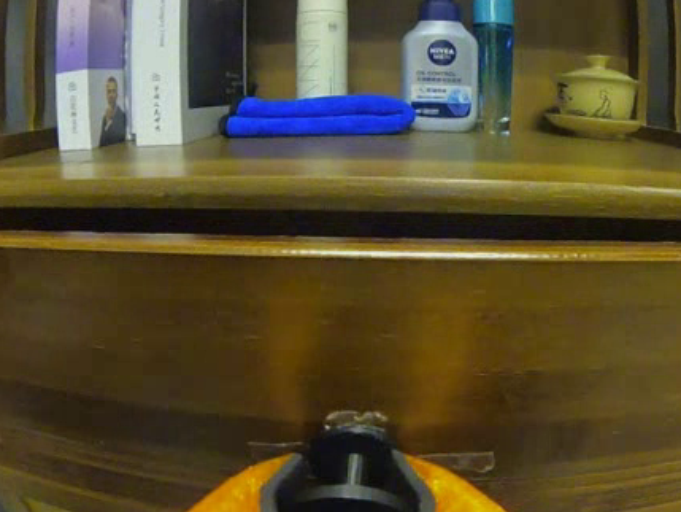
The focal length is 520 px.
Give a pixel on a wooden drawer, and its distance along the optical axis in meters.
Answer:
(378, 347), 0.137 meters

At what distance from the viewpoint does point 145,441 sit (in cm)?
15.8

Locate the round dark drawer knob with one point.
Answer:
[346,503]

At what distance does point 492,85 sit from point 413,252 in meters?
0.334

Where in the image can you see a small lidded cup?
(597,93)

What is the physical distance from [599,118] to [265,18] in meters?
0.339

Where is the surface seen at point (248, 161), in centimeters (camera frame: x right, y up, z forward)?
(-4.2, 4.9, 22.9)

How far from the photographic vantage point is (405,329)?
5.28 inches

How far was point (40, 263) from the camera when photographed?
5.32 inches

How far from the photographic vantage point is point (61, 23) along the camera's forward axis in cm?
29.2

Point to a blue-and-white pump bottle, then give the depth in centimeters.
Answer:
(440, 64), 37.3 centimeters

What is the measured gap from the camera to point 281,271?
0.428 feet

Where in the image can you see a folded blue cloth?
(318, 116)

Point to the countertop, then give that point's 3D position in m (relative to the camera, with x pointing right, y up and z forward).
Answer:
(378, 175), at (0.014, 0.034, 0.189)

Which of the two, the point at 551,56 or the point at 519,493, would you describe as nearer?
the point at 519,493

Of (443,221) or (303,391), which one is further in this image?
(443,221)

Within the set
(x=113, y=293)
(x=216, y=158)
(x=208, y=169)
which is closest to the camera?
(x=113, y=293)

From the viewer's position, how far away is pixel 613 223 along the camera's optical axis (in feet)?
0.569

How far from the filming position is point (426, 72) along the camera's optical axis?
1.239 ft

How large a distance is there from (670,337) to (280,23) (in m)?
0.485

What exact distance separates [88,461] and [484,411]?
0.473 feet

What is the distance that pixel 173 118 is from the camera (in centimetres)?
31.5

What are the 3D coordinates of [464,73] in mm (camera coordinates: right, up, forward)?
(96, 163, 376)
